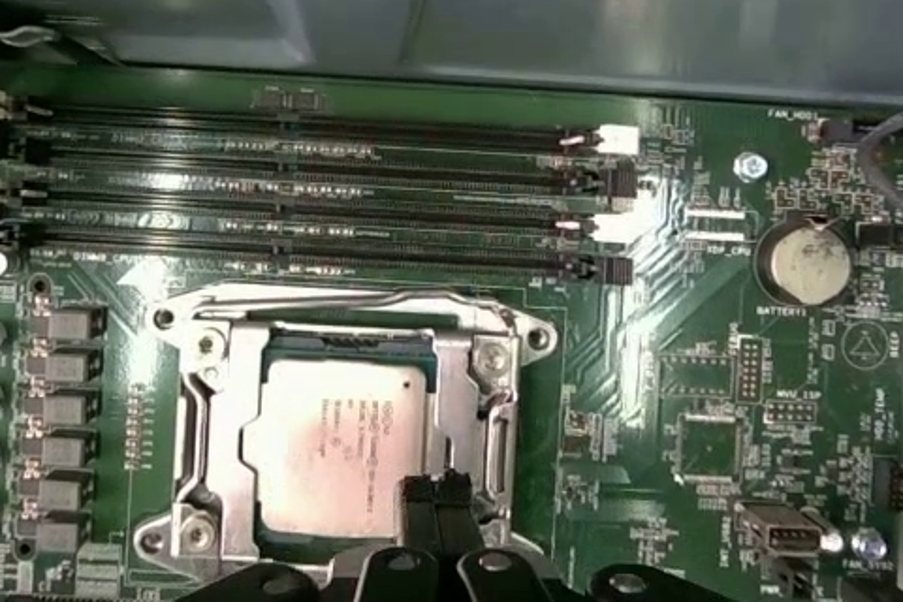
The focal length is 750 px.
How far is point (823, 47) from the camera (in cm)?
14.2
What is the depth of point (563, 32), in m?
0.141
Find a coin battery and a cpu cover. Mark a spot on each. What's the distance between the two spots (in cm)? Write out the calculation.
Coin battery: at (806, 260), depth ≈ 18.4 cm
Cpu cover: at (204, 380), depth ≈ 18.5 cm
Difference in the image plane ≈ 15.2 cm
Depth difference = 18.5 − 18.4 = 0.1 cm
Straight-line distance = √(difference in the image plane² + depth difference²) = √(15.2² + 0.1²) = 15.2 cm
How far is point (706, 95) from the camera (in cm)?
18.8
